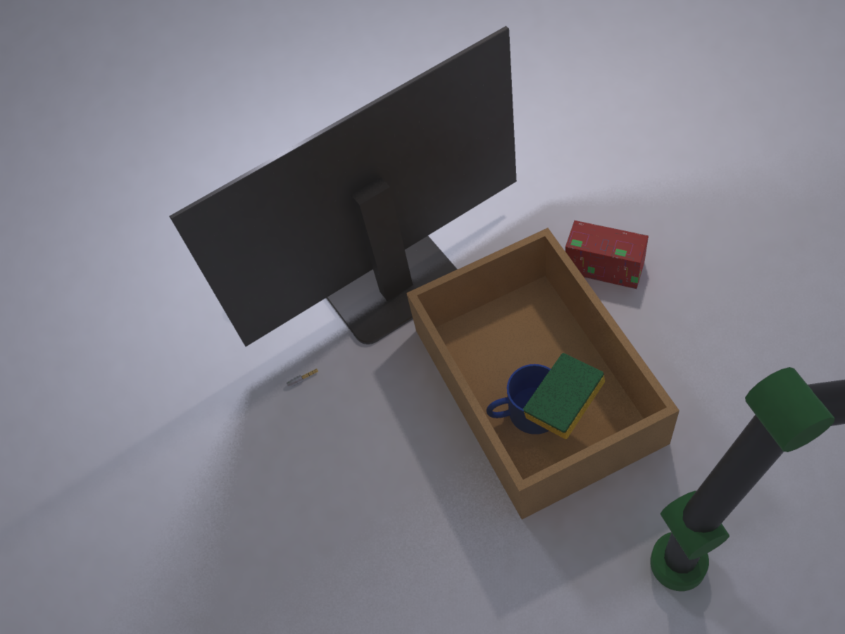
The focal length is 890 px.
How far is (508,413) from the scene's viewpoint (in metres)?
1.414

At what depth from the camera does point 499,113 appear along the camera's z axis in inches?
56.21

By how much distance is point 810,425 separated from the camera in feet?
2.876

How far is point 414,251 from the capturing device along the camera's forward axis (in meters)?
1.623

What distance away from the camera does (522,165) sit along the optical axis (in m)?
1.710

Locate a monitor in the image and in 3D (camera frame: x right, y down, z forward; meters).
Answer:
[360,201], at (-0.093, -0.174, 1.348)

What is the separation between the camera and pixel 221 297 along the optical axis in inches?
53.36

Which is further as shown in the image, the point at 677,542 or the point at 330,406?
the point at 330,406

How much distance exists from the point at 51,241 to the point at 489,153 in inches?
35.03

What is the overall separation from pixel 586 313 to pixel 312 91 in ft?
2.673

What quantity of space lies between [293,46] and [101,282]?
0.680 m

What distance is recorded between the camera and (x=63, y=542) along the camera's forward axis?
141.9 centimetres

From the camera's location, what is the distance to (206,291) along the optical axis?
1644 millimetres

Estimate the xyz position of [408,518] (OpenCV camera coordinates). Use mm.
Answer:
(-21, 309, 1371)

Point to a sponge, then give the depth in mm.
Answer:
(564, 395), 1321 mm

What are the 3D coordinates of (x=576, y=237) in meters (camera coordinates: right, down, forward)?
(0.260, -0.135, 1.512)

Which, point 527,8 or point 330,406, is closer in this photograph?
point 330,406

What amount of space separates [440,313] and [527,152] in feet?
1.363

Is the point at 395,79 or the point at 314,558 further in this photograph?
the point at 395,79
